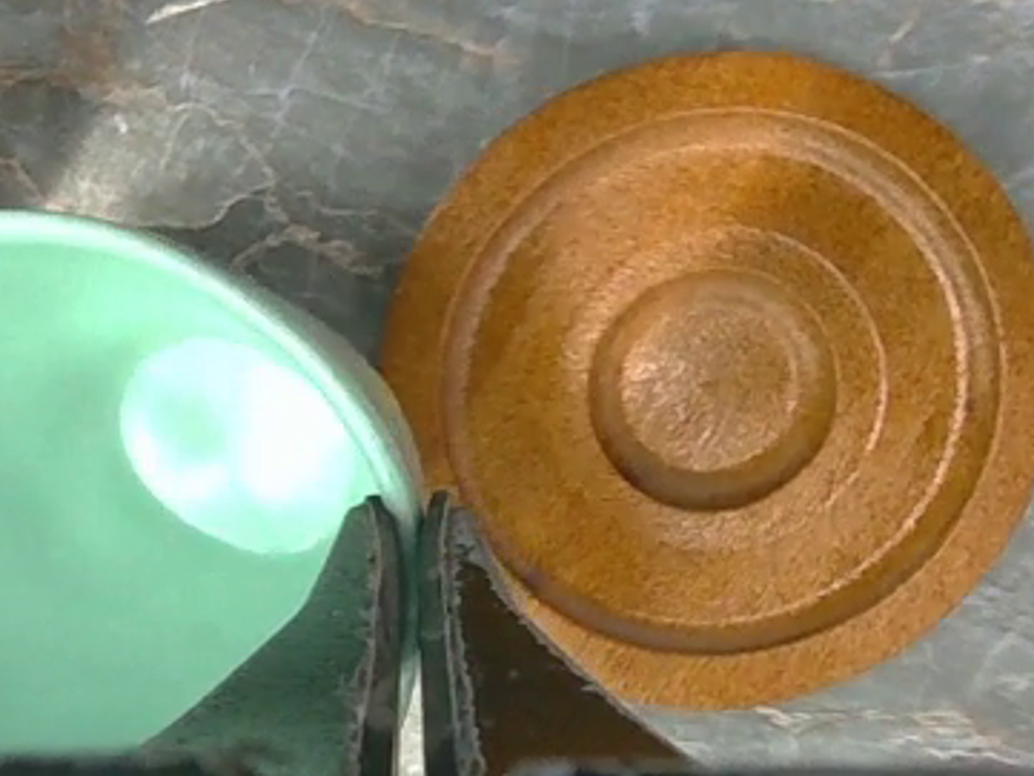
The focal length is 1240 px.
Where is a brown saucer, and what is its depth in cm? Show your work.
Location: (726, 353)
Edge pixels: (545, 107), (929, 624)
Span in pixels = √((929 − 545)² + (624 − 107)²) = 644 px
Physical span ≈ 10.9 cm
Depth = focal length × physical span ÷ span in pixels = 1240 × 10.9 ÷ 644 = 21.0 cm
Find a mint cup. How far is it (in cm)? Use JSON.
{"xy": [75, 439], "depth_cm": 18.8}
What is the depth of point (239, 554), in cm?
19.7
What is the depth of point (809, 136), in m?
0.195
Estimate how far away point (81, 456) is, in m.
0.189
